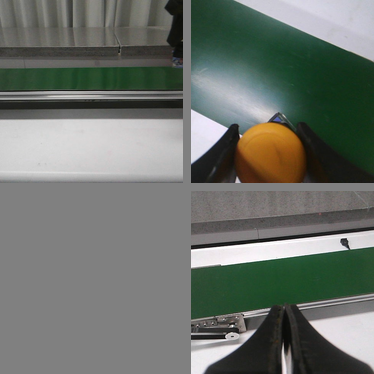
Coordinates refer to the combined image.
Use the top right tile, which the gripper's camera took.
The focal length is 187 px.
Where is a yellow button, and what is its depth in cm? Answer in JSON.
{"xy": [272, 153], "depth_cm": 9.3}
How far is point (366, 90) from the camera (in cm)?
22.1
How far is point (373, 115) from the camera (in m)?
0.216
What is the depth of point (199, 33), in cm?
24.2
